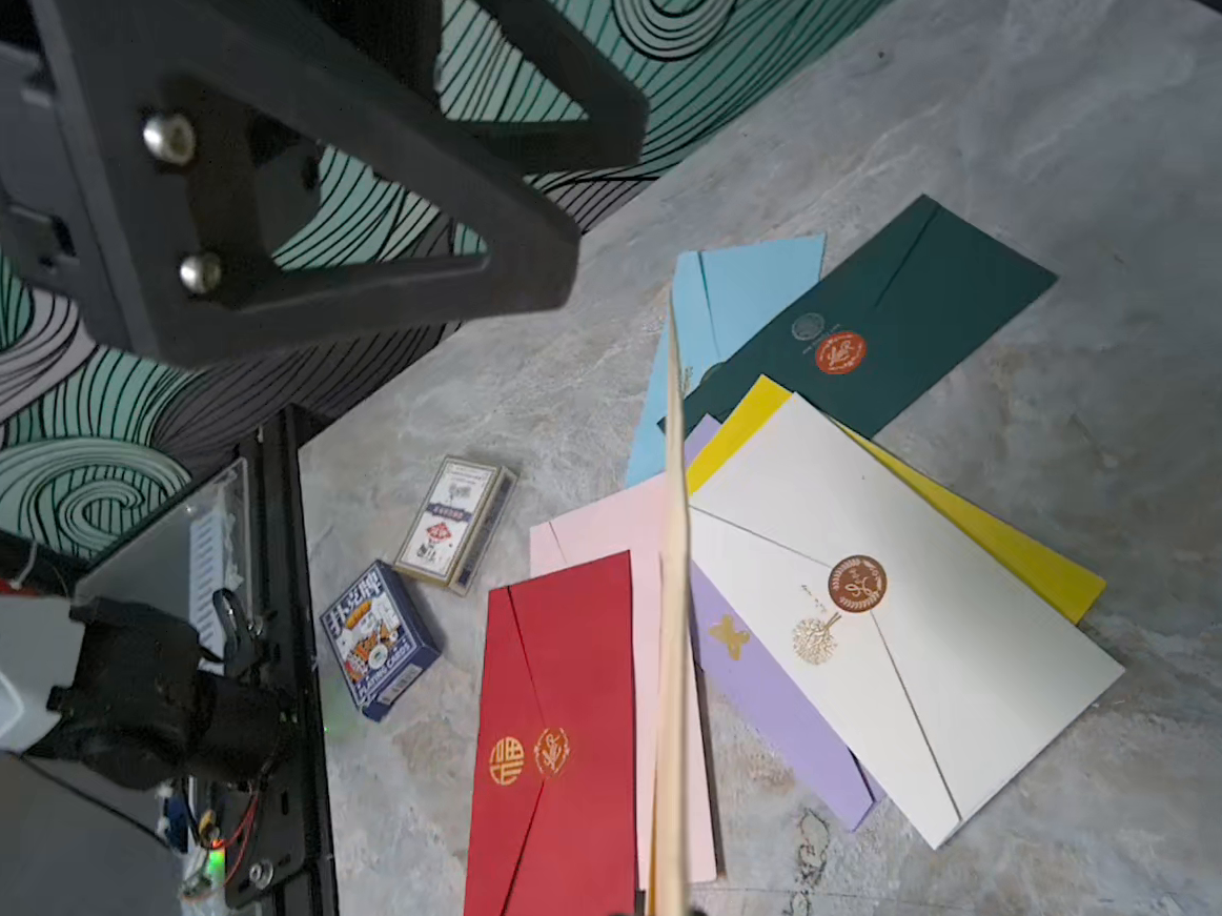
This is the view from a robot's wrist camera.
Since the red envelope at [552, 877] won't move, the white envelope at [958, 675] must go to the left in the image to meet it.
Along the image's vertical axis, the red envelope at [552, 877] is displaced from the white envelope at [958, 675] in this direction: down.
